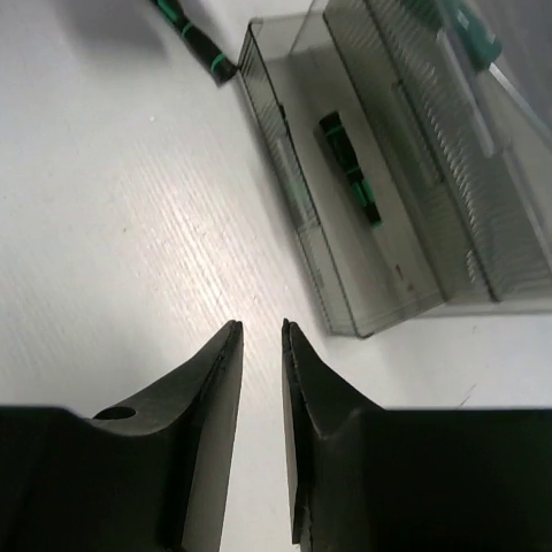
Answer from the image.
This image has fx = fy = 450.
Query: Please say whether the screwdriver at (223, 69) lies to the right of the robot's hand.
(A) Yes
(B) No
Result: (B)
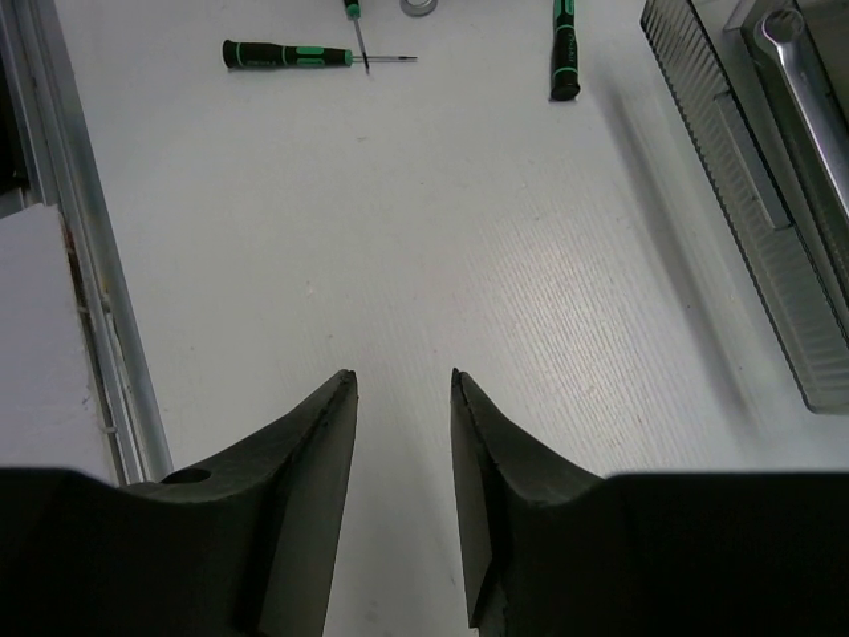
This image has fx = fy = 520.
Query: Please say whether the screwdriver at (240, 53) lies to the right of the robot's hand.
(A) No
(B) Yes
Result: (A)
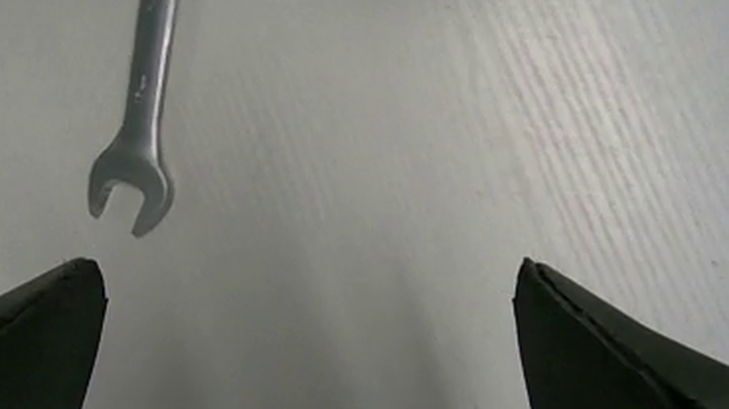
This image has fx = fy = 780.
Query: Please say whether the wrench lies to the right of the robot's hand.
(A) No
(B) Yes
Result: (A)
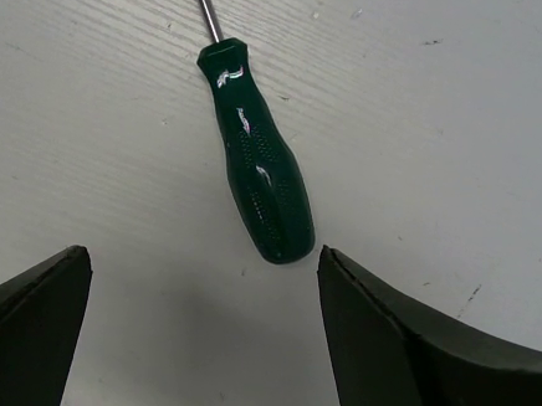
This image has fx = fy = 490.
Query: Please say whether the green-handled screwdriver lies to the right of the robot's hand.
(A) No
(B) Yes
Result: (B)
